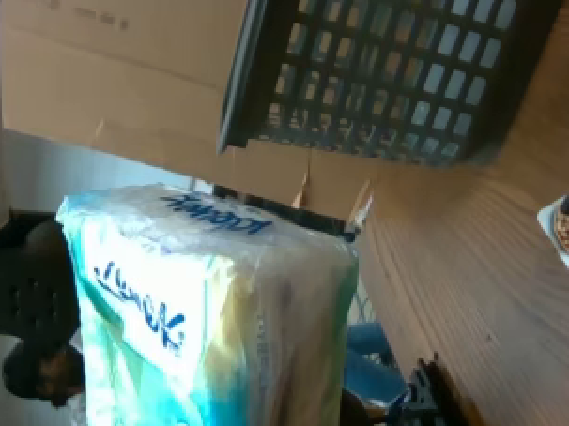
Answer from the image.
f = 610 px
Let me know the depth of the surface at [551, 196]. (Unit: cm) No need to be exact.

It's 53 centimeters away.

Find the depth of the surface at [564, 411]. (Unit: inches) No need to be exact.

About 17 inches from the camera.

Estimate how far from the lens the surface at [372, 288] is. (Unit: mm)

Around 899 millimeters.

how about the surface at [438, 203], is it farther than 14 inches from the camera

Yes

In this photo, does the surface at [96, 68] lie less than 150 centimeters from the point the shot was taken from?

Yes

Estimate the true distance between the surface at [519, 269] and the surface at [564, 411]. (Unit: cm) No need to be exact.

Around 14 centimeters, point to point.

